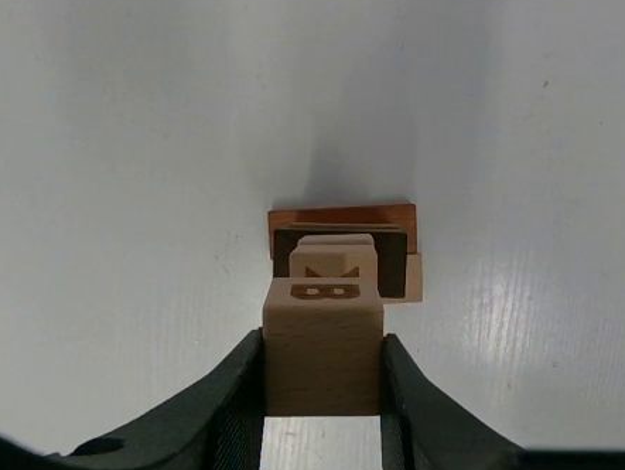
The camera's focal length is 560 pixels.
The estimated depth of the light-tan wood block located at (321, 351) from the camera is 14 cm.
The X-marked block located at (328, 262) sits 19 cm from the camera.
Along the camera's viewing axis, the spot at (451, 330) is 35 cm out.
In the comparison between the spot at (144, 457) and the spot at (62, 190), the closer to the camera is the spot at (144, 457).
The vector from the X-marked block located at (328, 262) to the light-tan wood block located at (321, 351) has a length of 5 cm.
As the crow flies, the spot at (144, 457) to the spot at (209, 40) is 32 cm.
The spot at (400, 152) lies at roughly 34 cm from the camera.
